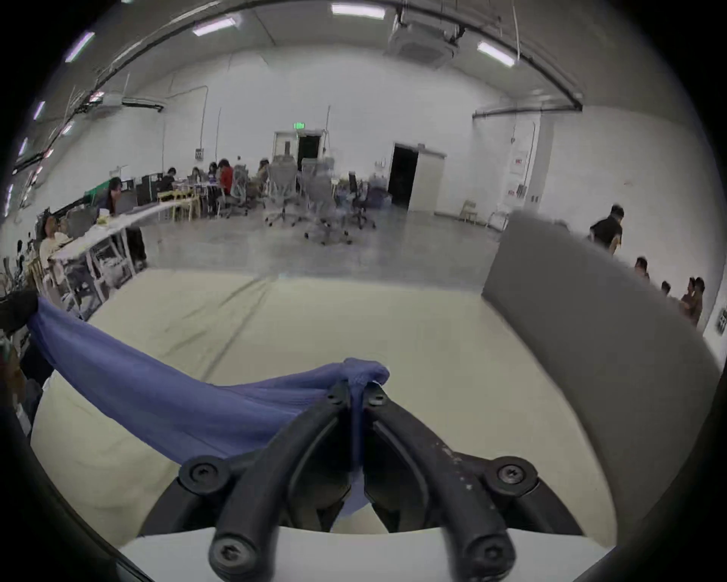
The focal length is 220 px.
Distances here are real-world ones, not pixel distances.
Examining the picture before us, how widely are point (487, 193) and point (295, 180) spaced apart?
6508 millimetres

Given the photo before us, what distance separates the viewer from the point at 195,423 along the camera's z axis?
23.2cm

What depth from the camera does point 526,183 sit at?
492.0cm

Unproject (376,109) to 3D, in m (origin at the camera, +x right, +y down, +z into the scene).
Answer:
(0.371, -5.242, 4.744)

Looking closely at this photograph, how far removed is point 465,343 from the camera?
0.726 metres

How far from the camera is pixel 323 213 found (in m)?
2.533

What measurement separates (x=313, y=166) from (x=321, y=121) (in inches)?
175.22

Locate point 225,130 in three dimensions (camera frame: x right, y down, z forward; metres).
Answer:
(-4.203, -4.894, 4.400)

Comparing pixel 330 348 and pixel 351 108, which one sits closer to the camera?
pixel 330 348

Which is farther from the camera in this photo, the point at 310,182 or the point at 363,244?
the point at 363,244

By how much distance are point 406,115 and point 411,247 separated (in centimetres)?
485.0

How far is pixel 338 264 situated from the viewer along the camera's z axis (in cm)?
233.5

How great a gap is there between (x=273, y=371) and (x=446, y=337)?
0.597 meters

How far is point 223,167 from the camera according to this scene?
3.185 meters

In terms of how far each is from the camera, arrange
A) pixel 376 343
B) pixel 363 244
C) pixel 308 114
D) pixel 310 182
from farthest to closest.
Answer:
1. pixel 308 114
2. pixel 363 244
3. pixel 310 182
4. pixel 376 343

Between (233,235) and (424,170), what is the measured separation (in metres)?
5.702

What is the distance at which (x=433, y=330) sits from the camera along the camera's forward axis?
0.772 metres

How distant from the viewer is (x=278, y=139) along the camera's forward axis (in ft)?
16.195

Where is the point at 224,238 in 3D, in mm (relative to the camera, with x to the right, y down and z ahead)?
(-2048, -781, 2682)

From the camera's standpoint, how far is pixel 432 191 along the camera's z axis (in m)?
6.224

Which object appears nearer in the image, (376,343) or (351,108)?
(376,343)

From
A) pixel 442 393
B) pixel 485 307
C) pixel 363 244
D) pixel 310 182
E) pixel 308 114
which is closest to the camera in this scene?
pixel 442 393

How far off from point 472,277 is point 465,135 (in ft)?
18.922
